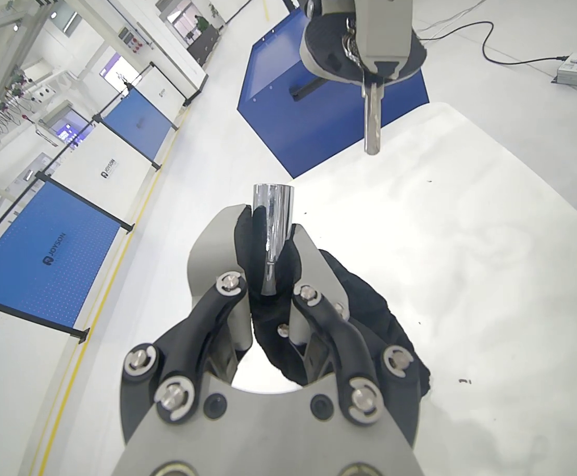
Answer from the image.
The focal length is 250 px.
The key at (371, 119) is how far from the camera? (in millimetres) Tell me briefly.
The distance between the lens and the key at (371, 119) is 116 millimetres.
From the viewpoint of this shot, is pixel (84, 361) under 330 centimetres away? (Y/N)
Y
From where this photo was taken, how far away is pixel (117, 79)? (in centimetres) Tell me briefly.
Pixel (117, 79) lies at roughly 460.3 centimetres from the camera.
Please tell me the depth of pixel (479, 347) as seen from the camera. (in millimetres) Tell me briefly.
Seen from the camera, pixel (479, 347) lies at a depth of 292 millimetres.
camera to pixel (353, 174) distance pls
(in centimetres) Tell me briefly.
From where the picture was taken, pixel (353, 174) is about 56.7 centimetres away.
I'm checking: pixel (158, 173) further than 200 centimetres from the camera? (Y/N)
Y
